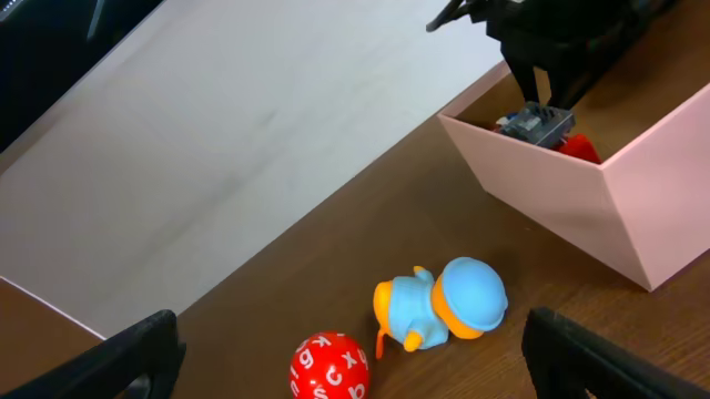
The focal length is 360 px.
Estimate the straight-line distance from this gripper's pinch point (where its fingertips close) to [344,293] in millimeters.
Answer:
328

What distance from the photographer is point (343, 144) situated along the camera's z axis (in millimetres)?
614

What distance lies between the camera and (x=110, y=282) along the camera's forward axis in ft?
2.12

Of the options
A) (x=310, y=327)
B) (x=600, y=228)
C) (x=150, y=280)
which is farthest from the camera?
(x=150, y=280)

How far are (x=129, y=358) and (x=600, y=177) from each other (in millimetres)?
200

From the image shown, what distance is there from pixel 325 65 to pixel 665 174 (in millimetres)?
473

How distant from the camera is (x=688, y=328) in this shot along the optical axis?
0.640ft

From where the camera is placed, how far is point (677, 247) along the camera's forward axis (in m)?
0.20

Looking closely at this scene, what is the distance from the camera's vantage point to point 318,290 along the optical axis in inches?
17.72

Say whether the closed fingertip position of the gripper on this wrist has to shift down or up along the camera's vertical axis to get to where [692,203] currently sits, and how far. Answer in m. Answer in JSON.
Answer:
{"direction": "up", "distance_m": 0.032}

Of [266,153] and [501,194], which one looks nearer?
[501,194]

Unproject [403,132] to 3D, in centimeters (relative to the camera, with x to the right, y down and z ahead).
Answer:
(8.1, -11.7, 62.2)

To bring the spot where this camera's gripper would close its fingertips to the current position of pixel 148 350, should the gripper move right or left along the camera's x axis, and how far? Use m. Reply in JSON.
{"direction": "left", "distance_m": 0.046}

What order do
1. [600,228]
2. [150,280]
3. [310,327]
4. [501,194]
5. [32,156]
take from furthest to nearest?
[150,280] > [32,156] > [310,327] > [501,194] > [600,228]

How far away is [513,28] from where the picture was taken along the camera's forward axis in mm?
249

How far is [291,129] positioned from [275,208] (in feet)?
0.48

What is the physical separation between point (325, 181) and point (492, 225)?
13.70 inches

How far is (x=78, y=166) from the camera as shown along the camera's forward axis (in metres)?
0.56

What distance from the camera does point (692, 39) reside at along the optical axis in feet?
1.06

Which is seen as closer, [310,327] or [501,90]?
[501,90]

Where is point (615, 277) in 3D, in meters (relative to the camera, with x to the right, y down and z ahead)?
(0.173, 0.052, 0.238)

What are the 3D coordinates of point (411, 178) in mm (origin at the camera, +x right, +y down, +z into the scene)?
(77, -30, 507)

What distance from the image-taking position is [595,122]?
1.162 feet

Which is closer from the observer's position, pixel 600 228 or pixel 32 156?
pixel 600 228

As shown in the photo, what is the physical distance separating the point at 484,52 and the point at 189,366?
0.67m

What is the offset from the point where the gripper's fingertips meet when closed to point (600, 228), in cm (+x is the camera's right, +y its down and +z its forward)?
(14.4, -1.7, 11.4)

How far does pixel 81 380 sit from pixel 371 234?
1.356 ft
